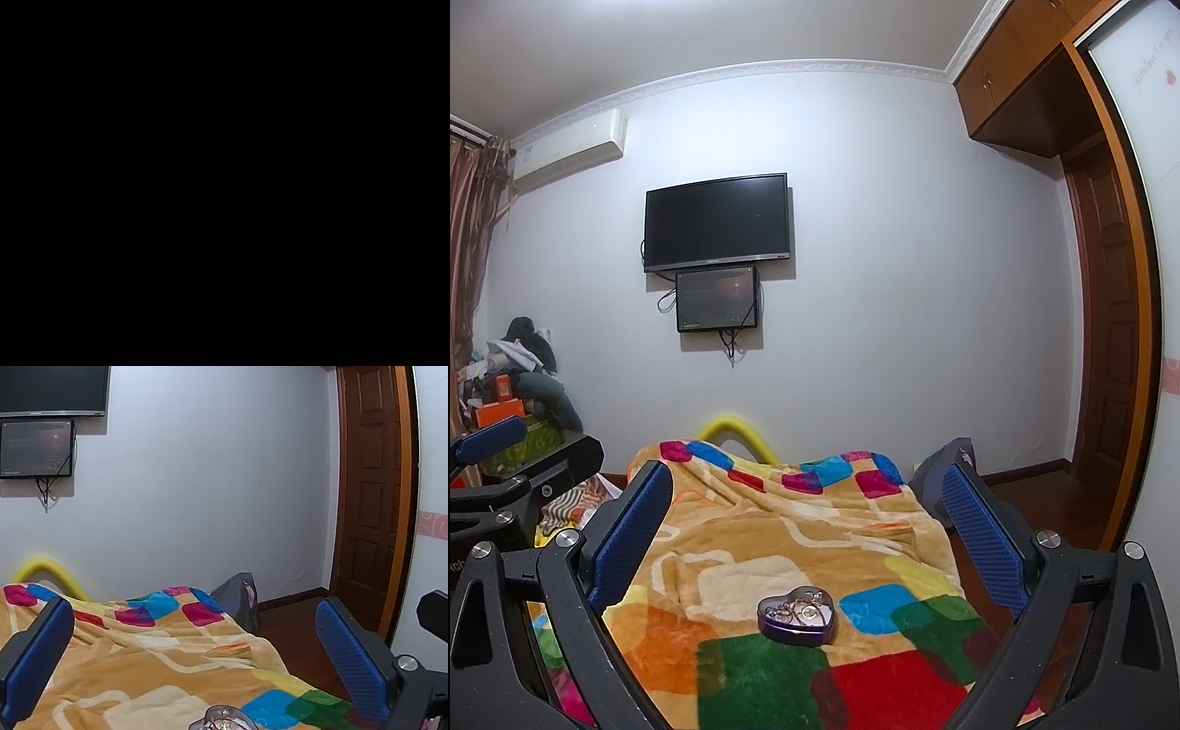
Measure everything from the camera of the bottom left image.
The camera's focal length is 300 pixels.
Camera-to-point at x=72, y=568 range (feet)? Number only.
4.8

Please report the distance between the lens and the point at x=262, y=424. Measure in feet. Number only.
6.0

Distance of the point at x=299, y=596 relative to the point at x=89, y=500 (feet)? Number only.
5.6

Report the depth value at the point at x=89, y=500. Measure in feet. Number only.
4.7

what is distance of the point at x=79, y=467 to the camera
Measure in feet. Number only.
4.5

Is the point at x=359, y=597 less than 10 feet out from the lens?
yep

